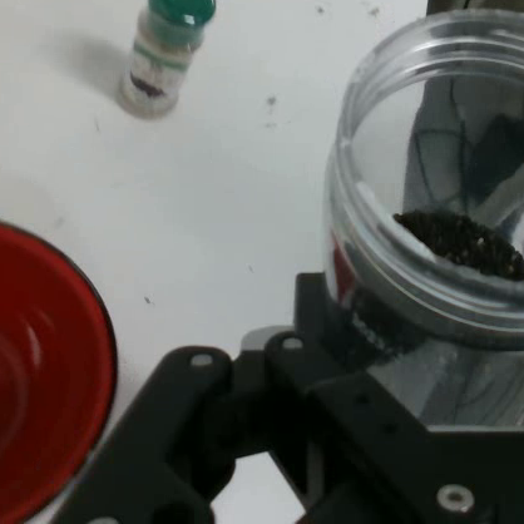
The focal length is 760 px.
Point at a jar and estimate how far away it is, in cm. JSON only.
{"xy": [177, 15], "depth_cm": 40.5}
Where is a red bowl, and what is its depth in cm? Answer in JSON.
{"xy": [15, 354], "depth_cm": 39.0}
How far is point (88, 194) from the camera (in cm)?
45.3
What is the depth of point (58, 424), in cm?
36.4
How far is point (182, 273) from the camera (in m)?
0.45
